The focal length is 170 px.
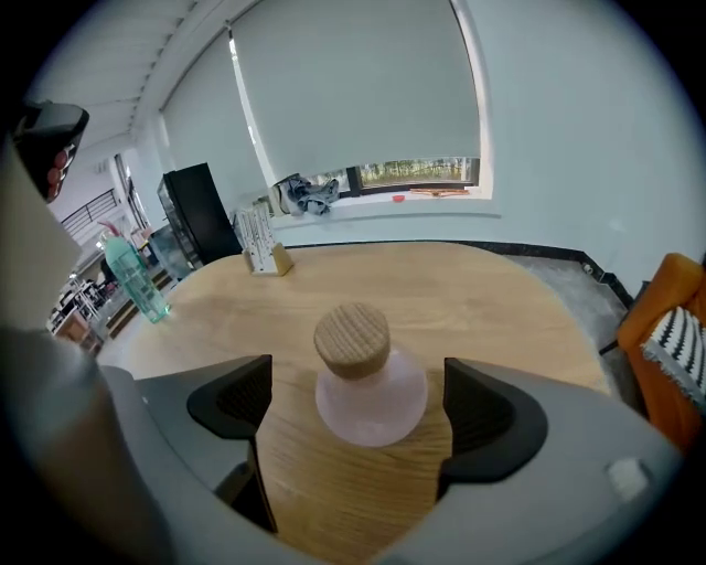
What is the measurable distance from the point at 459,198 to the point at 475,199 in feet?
0.334

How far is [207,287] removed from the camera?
355 millimetres

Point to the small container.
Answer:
(367,375)

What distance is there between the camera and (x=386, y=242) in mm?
1186

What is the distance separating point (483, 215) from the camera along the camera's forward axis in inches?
33.54

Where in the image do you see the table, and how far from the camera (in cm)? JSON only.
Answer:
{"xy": [441, 288], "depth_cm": 20.8}

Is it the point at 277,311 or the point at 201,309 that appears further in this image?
the point at 201,309

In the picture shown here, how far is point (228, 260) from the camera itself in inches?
18.34

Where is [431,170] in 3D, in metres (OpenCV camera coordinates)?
(0.592, -0.841, 1.088)

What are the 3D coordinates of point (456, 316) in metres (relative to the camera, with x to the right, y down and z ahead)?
(0.114, 0.042, 0.169)

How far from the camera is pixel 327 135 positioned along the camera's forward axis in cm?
98.9

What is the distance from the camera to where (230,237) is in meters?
1.326

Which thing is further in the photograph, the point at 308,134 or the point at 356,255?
the point at 308,134

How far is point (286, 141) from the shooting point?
1.092 m

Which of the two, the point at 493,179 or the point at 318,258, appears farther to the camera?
the point at 493,179

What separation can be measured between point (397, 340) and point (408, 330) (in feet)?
0.056

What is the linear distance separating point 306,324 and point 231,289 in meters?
0.244

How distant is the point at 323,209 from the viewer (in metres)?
1.063

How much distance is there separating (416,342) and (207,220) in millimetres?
1768
